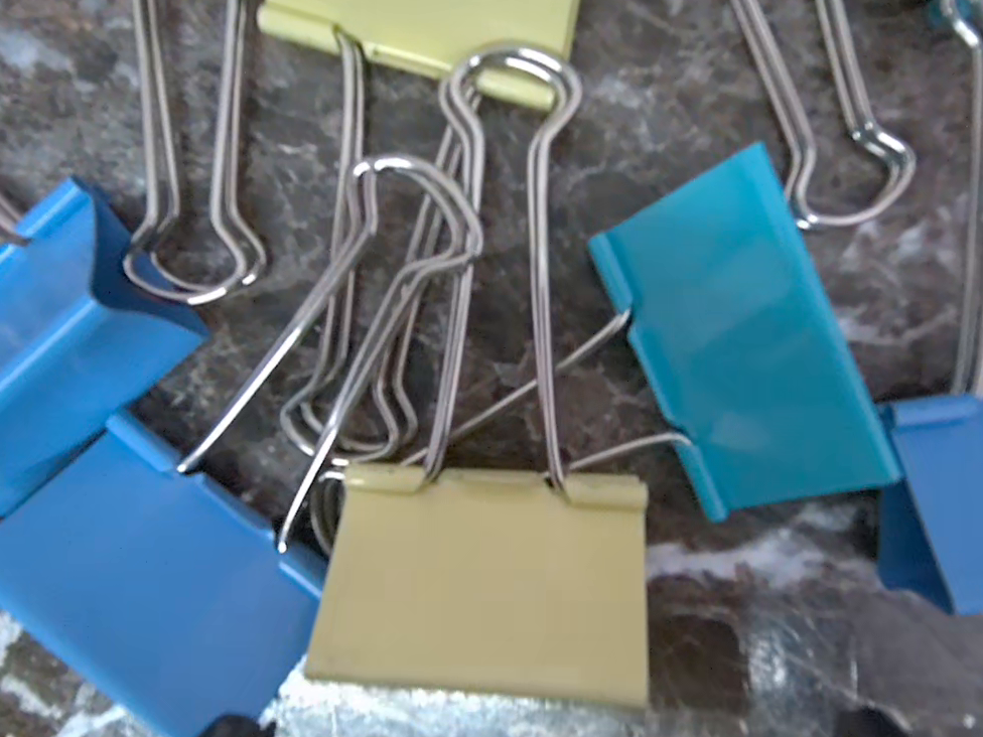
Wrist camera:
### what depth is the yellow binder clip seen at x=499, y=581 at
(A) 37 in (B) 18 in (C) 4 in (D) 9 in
(C) 4 in

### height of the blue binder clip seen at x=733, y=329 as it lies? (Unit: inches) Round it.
1 in

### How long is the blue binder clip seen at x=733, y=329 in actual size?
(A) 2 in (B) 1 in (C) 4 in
(A) 2 in

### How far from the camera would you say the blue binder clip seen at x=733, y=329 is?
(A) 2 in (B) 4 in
(B) 4 in

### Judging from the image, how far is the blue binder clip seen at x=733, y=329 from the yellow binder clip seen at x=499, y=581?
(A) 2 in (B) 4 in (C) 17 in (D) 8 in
(A) 2 in

